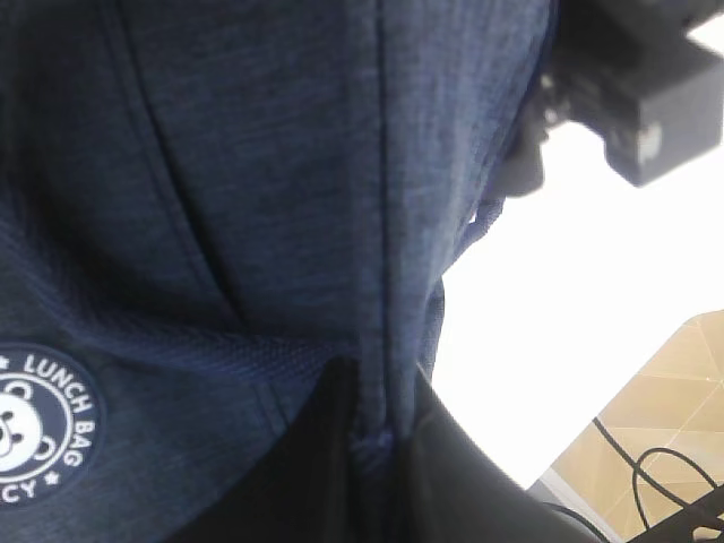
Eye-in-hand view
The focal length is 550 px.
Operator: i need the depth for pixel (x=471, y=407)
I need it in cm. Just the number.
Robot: 38
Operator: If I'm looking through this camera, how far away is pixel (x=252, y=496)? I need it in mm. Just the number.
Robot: 70
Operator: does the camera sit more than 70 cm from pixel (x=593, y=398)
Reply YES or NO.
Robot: NO.
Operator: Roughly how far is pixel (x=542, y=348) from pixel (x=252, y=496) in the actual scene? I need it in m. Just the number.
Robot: 0.35
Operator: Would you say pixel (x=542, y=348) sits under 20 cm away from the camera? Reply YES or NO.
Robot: NO.
